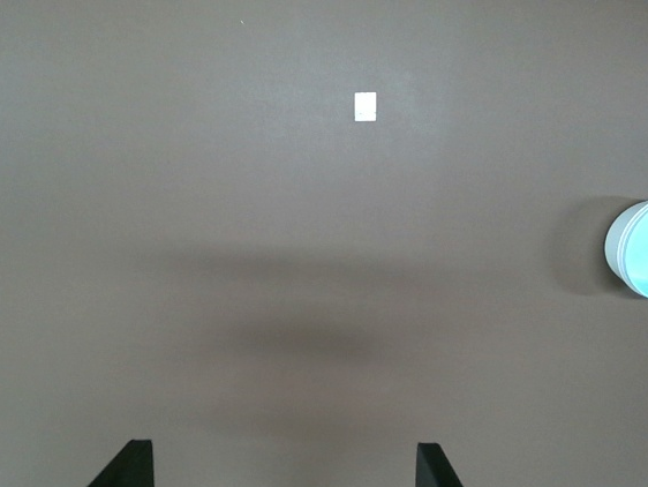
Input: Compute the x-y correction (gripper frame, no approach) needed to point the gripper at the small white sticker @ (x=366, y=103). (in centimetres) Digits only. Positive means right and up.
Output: (6.6, 23.0)
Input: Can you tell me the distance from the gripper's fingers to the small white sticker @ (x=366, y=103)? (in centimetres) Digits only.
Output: 42.4
